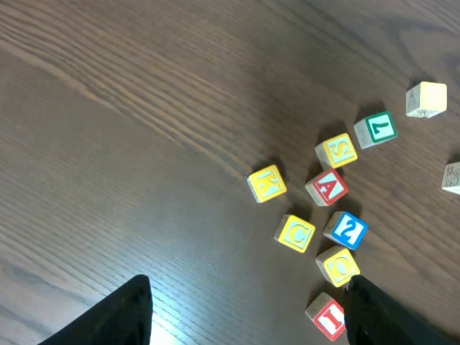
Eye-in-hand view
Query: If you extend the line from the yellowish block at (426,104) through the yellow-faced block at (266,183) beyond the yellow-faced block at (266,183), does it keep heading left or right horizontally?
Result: left
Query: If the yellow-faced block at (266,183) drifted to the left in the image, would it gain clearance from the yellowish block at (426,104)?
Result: yes
